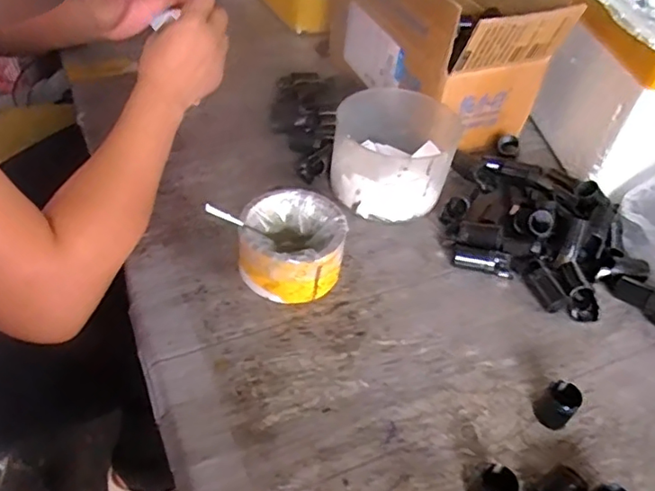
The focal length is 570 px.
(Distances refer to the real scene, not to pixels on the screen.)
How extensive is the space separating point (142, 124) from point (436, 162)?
0.261m

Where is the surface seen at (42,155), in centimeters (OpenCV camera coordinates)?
(-40.8, -13.0, 78.9)

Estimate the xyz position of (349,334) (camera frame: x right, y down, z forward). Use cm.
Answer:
(1.7, 6.9, 44.0)

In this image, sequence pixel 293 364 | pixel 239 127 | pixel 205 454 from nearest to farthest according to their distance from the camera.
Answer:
pixel 205 454, pixel 293 364, pixel 239 127

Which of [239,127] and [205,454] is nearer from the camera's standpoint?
[205,454]

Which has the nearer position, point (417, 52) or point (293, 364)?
point (293, 364)

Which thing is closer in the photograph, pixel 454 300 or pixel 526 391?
pixel 526 391

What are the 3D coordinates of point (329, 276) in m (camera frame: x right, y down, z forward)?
(0.001, 0.025, 0.452)

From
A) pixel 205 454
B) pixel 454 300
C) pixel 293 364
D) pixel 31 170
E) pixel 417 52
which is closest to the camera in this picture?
pixel 205 454

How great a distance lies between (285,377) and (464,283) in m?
0.181

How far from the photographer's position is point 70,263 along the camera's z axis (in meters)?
0.419

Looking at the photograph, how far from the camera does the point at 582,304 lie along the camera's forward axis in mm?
479

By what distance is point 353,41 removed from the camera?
669 mm

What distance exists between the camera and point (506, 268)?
0.502m

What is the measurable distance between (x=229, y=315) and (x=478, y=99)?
32.7cm

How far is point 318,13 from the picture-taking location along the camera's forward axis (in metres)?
0.767

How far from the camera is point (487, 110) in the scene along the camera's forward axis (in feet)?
1.937

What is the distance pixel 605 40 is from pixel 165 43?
0.418 meters

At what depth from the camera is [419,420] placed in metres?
0.396

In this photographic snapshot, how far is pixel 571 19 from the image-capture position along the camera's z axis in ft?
1.728

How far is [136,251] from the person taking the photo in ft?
1.565

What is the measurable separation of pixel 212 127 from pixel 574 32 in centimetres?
39.2

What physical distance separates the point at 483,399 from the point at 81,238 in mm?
323
